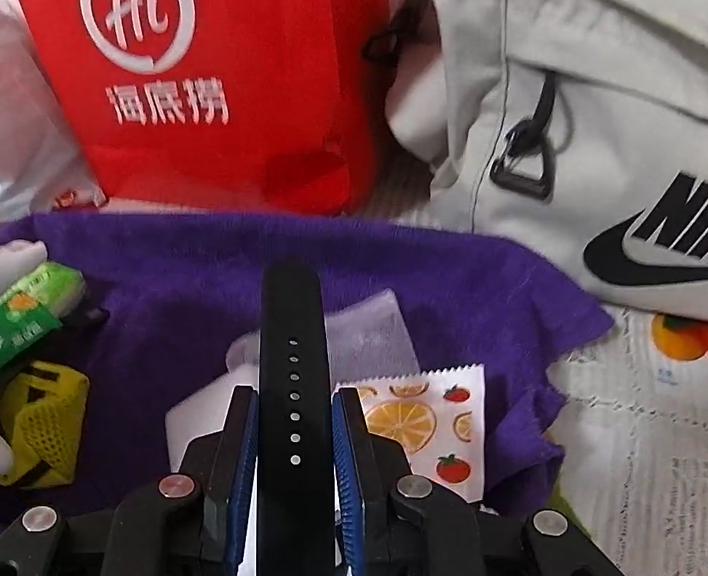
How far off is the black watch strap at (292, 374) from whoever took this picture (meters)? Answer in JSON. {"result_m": 0.129}
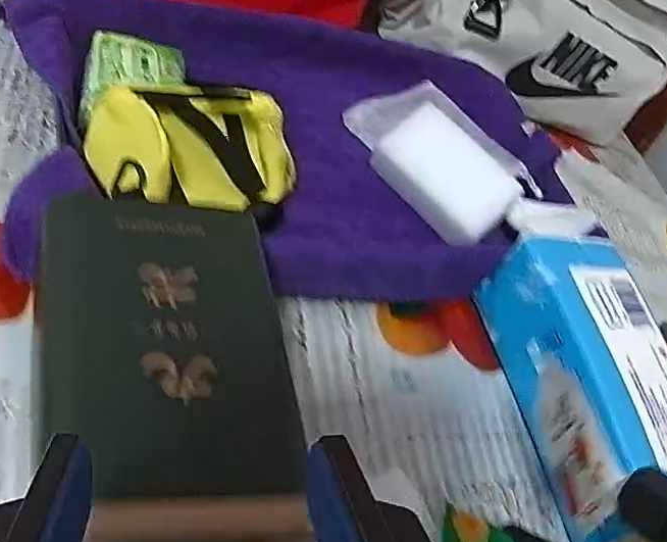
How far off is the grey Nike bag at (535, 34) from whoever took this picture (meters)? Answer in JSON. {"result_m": 0.489}
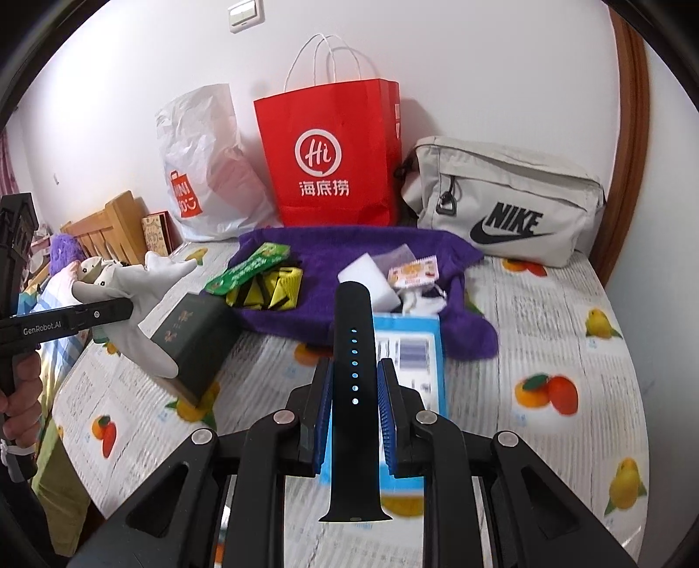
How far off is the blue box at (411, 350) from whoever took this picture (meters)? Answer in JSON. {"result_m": 0.220}
